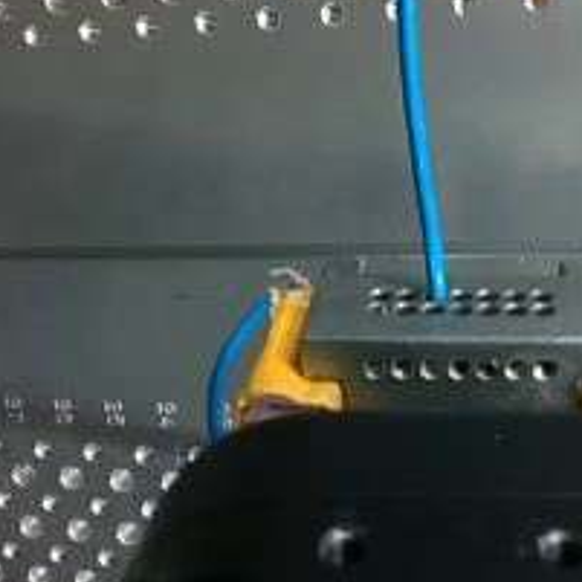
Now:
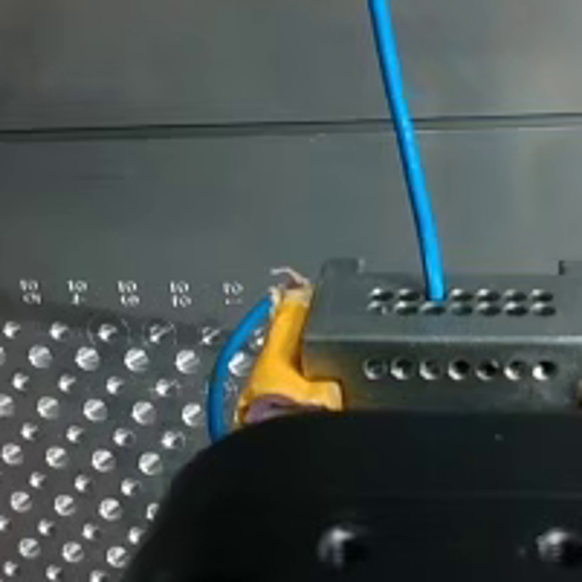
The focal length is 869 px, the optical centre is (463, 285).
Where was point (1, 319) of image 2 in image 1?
[39, 436]
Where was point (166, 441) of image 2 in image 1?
hidden
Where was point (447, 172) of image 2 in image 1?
hidden
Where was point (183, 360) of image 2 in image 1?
hidden
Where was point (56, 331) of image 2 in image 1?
[101, 451]
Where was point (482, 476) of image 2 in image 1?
on the gripper
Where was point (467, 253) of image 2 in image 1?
hidden
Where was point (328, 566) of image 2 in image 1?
on the gripper
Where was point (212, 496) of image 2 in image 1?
on the gripper
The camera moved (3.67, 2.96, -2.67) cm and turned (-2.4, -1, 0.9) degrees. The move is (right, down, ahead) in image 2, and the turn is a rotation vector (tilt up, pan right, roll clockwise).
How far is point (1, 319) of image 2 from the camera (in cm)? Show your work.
In image 1: (39, 436)
Lens distortion: small
Without the rotation = (39, 436) rotated by (2.4, 1, -0.9) degrees = (62, 404)
Disparity in y = 404 - 319 = 85 px
Pixels from centre = 404 - 285 = 119 px
Depth = (focal length * move down - pixels from centre * move ahead) / disparity = (869 * 2.96 - 119 * (-2.67)) / 85 = (2572.24 - (-317.73)) / 85 = 2889.97 / 85 = 34.0 cm
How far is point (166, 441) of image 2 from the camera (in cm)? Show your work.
In image 1: hidden, so can't triangulate
Depth by eye: about 34.0 cm
